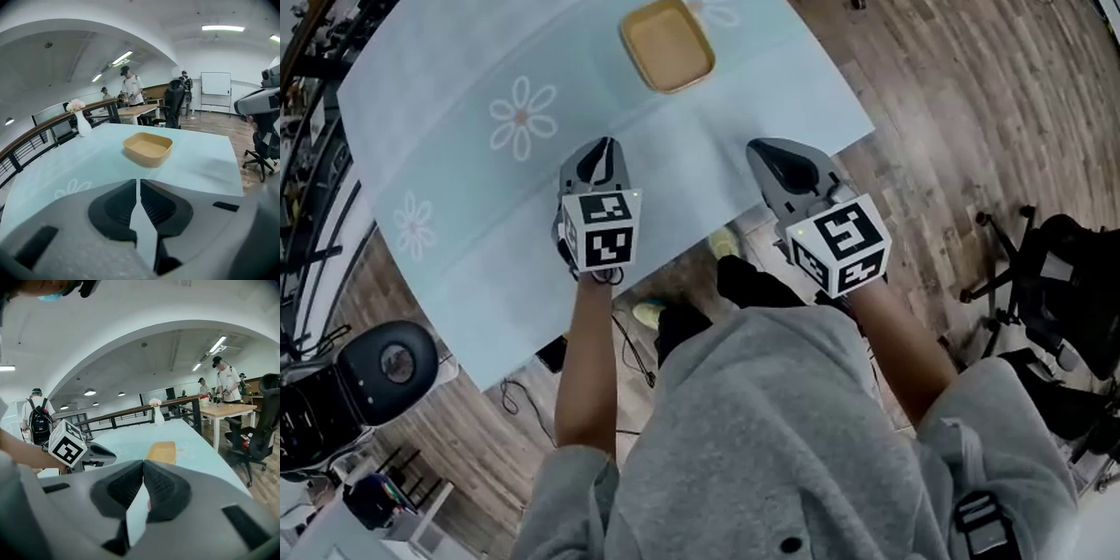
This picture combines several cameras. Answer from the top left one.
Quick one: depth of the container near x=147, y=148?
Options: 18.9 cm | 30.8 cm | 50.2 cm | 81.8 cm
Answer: 30.8 cm
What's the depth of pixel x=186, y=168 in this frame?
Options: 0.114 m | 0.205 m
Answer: 0.205 m
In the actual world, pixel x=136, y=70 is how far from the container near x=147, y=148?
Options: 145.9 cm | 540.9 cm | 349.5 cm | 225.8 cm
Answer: 540.9 cm
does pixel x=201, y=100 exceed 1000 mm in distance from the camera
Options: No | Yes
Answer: Yes
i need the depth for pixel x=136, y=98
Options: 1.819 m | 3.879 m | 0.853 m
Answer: 1.819 m
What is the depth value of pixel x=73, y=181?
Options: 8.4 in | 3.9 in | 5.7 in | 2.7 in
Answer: 8.4 in
